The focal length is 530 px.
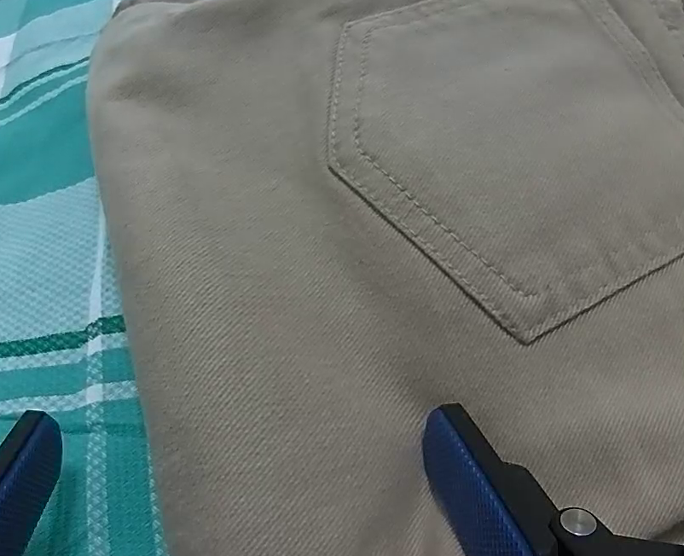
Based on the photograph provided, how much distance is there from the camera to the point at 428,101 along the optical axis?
14.6 centimetres

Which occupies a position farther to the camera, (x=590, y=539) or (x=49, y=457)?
(x=49, y=457)

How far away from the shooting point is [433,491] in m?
0.102

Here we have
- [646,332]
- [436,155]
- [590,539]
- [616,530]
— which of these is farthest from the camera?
[436,155]

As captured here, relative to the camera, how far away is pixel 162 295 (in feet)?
0.384

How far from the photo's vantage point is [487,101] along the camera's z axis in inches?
5.71

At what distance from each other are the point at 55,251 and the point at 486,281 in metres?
0.140

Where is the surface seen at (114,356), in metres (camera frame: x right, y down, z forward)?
(-0.063, 0.022, 0.136)

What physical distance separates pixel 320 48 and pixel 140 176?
2.82 inches

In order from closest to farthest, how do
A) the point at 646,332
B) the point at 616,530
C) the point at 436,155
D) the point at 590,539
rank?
the point at 590,539 < the point at 616,530 < the point at 646,332 < the point at 436,155

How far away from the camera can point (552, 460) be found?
0.103 meters

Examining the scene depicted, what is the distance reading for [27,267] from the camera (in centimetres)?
16.1

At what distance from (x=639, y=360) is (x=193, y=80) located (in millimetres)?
150

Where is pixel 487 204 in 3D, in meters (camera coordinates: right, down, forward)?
(0.038, -0.018, 0.130)

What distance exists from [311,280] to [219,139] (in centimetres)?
5.2

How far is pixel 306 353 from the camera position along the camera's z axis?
0.113 metres

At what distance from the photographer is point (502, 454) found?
0.105m

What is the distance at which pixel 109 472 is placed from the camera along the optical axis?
0.115m

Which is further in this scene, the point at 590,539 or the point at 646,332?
the point at 646,332

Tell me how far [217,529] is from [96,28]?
28.0cm

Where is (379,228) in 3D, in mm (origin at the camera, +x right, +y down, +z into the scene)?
(9, -12, 129)

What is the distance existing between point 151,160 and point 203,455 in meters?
0.082
